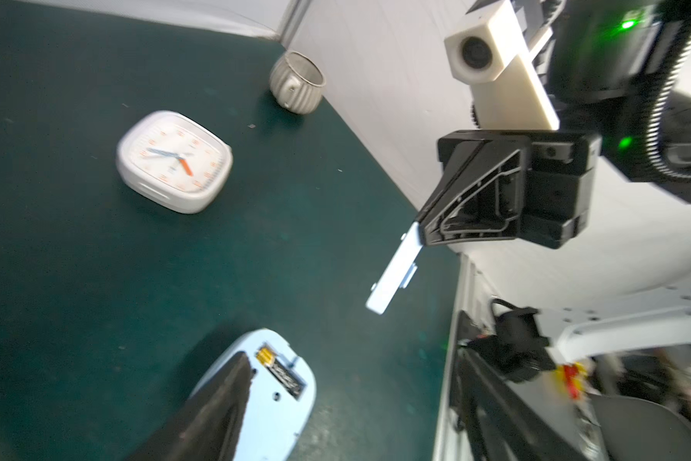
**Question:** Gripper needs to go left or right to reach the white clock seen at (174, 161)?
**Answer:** I'm going with left.

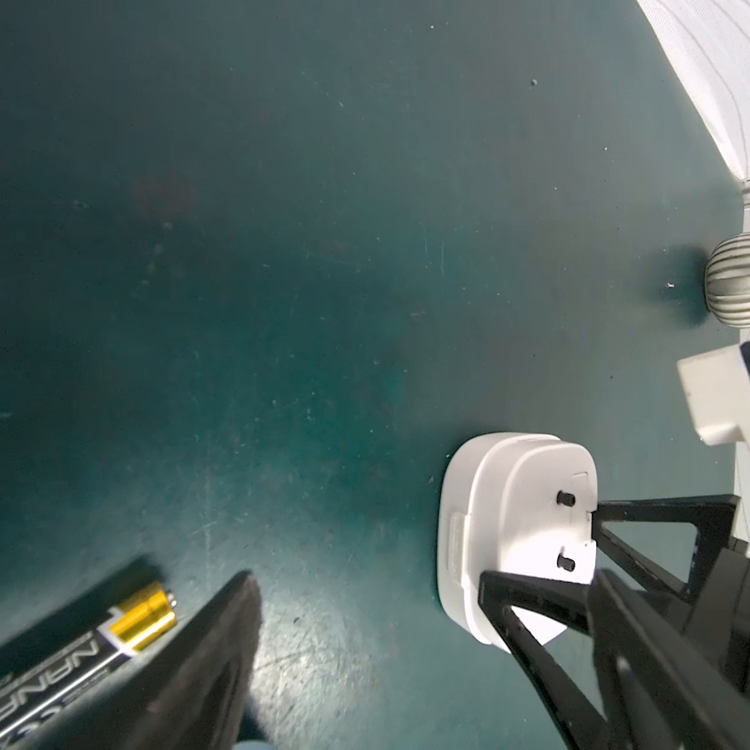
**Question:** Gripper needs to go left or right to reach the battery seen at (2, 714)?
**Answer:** I'm going with left.

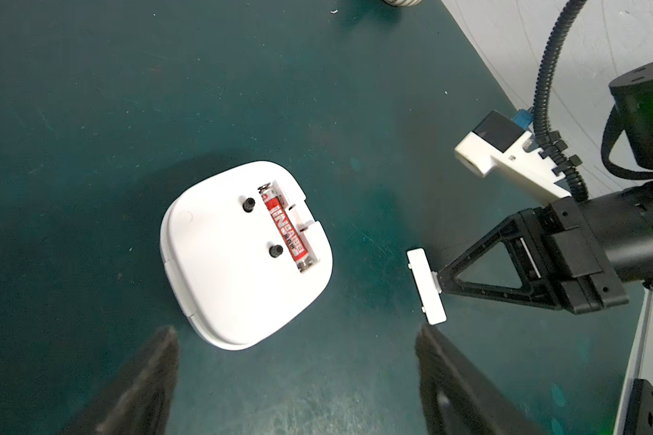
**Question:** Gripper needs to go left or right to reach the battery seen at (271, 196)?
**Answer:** I'm going with left.

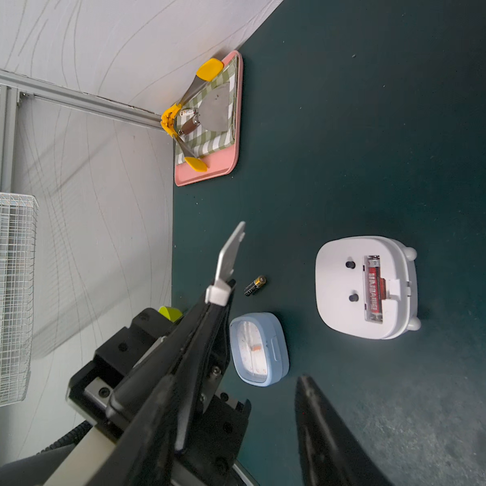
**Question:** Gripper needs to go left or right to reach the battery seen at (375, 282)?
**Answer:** I'm going with right.

